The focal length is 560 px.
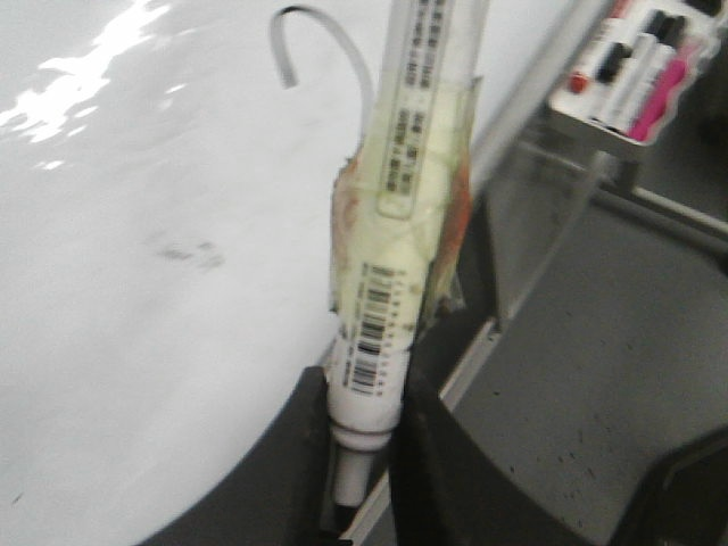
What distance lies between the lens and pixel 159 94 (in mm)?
214

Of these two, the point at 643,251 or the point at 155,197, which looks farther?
the point at 643,251

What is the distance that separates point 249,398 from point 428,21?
20.8 centimetres

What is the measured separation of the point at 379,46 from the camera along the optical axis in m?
0.261

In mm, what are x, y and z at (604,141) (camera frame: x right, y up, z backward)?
(194, 88, -457)

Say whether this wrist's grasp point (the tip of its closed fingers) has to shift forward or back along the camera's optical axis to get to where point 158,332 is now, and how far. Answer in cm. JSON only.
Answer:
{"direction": "forward", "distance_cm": 11.1}

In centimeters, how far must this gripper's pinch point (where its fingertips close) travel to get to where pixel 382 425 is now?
1.5

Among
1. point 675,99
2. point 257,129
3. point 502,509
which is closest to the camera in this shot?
point 502,509

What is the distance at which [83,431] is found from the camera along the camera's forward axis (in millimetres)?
219

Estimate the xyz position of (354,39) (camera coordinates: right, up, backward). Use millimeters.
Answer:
(-5, 95, -254)

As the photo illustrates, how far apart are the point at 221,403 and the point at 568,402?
92.4 cm

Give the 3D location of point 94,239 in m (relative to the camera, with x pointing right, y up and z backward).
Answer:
(-0.100, 0.004, -0.210)

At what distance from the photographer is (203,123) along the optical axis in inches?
8.83

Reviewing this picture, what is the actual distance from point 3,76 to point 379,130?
0.161 m

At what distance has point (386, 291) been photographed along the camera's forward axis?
0.094 metres

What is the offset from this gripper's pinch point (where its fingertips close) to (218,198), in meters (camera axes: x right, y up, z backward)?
(-0.060, 0.054, -0.116)

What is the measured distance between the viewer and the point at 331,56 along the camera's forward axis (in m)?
0.249

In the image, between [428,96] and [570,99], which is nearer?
[428,96]

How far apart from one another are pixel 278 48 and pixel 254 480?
200 mm

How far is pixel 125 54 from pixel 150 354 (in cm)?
11.5

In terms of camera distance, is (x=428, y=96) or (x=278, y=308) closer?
(x=428, y=96)

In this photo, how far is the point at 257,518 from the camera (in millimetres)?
65

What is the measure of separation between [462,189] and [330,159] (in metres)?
0.164

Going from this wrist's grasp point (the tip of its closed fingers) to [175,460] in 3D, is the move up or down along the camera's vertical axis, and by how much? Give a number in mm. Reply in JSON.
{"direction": "down", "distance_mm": 56}

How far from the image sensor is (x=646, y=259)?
3.698 ft

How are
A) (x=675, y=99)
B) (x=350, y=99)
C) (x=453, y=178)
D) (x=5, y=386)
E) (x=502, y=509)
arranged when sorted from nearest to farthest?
(x=502, y=509)
(x=453, y=178)
(x=5, y=386)
(x=350, y=99)
(x=675, y=99)

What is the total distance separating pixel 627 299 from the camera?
43.30 inches
